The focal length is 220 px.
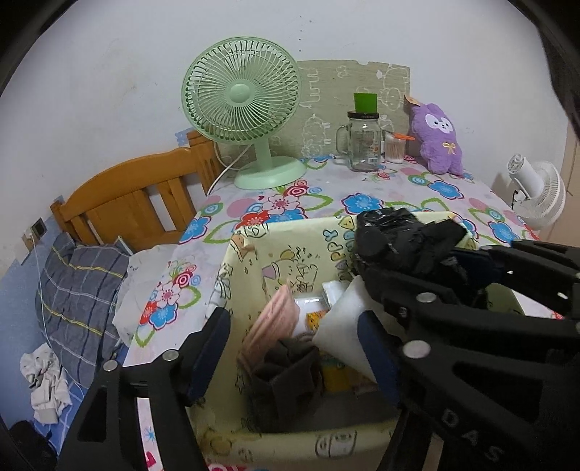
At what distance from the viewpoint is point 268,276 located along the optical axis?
0.20 metres

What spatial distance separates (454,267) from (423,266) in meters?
0.02

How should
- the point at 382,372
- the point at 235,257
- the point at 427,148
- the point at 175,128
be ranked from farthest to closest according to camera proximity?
the point at 175,128 → the point at 427,148 → the point at 235,257 → the point at 382,372

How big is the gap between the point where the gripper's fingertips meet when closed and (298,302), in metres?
0.09

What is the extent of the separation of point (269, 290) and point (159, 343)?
14.5 centimetres

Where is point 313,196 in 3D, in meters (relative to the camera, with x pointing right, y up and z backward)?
(0.040, 0.106, -0.409)

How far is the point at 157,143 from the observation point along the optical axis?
53.1 cm

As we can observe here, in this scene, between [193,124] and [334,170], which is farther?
[334,170]

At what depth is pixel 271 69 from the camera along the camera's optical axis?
0.906 feet

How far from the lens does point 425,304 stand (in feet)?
0.21

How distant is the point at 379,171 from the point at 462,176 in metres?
0.25

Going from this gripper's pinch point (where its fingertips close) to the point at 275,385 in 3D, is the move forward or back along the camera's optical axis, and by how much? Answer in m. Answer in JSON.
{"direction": "back", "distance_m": 0.021}

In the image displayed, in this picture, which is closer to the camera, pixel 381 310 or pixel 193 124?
pixel 381 310

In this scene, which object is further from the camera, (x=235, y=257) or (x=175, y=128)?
(x=175, y=128)

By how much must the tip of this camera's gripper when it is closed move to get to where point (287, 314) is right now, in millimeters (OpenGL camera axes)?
(-4, -16, -52)

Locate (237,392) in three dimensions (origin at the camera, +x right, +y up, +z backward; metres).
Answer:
(-0.033, -0.083, -0.112)

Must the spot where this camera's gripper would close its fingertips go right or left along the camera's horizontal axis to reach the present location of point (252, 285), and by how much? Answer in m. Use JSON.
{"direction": "left", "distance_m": 0.032}

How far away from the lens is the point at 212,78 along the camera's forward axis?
270 millimetres

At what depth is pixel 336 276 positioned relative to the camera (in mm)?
198

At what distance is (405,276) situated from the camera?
0.09 metres

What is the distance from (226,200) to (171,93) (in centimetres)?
39.3

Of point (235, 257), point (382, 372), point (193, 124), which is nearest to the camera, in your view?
point (382, 372)

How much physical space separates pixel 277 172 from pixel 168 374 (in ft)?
1.54

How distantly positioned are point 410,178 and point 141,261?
71.5 cm

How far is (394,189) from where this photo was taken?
40.3cm

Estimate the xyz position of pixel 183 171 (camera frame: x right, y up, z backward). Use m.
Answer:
(-0.322, 0.242, -0.574)

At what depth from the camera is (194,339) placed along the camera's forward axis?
84mm
